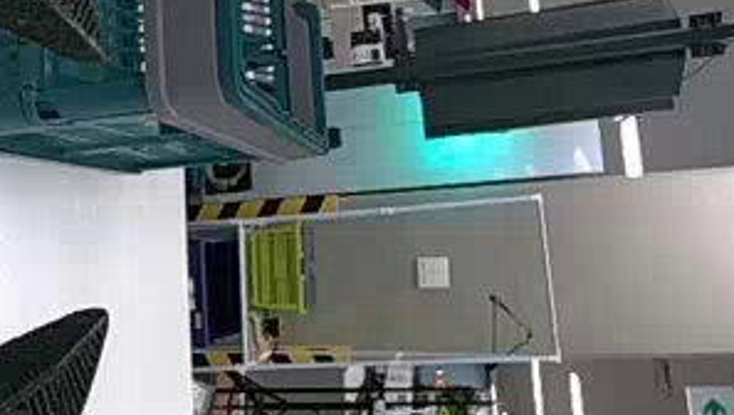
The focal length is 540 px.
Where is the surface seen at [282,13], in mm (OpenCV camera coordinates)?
(-99, -228, 612)

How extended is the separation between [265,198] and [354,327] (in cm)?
67.5

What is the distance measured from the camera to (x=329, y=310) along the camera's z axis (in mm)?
2332

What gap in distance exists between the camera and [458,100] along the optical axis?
5.261 feet

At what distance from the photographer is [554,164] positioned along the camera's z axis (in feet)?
7.489

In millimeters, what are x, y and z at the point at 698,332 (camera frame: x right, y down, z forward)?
(1234, 465, 2157)

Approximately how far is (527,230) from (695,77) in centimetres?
168.7

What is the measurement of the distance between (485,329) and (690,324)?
0.747m

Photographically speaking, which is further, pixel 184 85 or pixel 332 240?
pixel 332 240

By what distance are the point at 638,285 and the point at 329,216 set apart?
1.223 m

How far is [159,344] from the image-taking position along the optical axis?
631 mm

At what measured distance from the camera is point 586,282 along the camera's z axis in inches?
87.15

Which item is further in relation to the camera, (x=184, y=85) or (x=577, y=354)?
(x=577, y=354)

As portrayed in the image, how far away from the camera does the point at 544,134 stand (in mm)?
2285

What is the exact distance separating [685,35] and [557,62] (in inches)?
12.54

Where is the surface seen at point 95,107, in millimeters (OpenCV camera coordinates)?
(-167, -61, 312)

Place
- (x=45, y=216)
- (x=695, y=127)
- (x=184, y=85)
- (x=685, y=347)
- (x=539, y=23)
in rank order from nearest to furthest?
(x=184, y=85)
(x=45, y=216)
(x=539, y=23)
(x=685, y=347)
(x=695, y=127)

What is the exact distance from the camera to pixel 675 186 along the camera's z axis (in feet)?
7.189

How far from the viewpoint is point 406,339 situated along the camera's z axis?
2282mm

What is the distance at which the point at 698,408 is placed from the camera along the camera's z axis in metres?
3.075

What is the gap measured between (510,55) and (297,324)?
1437mm

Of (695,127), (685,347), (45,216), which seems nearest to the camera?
(45,216)

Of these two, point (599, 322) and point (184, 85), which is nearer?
point (184, 85)
